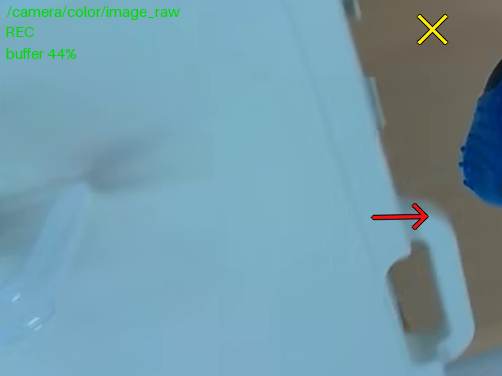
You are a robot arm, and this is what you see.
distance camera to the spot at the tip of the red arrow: 0.366 metres
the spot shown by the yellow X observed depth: 0.540 metres
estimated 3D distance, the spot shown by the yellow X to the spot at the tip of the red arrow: 0.233 metres
